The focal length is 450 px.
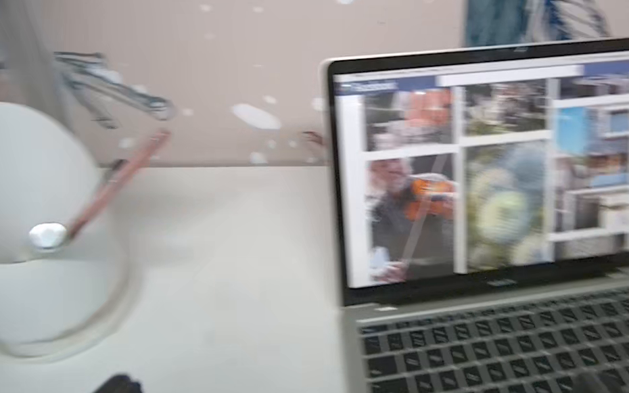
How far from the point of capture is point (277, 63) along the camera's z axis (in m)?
0.60

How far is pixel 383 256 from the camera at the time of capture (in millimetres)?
405

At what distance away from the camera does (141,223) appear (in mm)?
555

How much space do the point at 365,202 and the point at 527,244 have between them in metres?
0.16

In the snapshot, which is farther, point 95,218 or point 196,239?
point 196,239

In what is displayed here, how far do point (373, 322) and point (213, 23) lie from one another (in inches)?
15.54

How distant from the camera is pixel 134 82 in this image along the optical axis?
629 millimetres

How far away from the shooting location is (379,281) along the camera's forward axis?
0.41 metres

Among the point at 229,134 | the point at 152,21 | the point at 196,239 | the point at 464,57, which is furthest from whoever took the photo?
the point at 229,134

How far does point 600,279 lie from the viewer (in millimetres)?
417

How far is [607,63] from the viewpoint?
35.8cm

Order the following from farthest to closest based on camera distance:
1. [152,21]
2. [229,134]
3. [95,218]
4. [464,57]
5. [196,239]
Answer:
[229,134] → [152,21] → [196,239] → [95,218] → [464,57]

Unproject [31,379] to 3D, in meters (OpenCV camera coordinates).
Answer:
(-0.224, 0.134, 0.412)

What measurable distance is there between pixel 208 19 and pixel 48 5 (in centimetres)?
19.8

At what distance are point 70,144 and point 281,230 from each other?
0.22 m

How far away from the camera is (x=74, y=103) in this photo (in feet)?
2.15

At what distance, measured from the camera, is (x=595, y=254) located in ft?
1.35

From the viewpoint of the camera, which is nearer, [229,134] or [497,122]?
[497,122]

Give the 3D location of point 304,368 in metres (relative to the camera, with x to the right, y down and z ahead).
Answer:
(-0.006, 0.128, 0.390)

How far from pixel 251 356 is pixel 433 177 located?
20.6 centimetres

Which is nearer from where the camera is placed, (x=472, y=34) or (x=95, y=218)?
(x=95, y=218)

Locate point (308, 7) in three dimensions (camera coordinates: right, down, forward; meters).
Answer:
(-0.006, -0.224, 0.555)

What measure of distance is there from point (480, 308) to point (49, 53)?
1.965ft
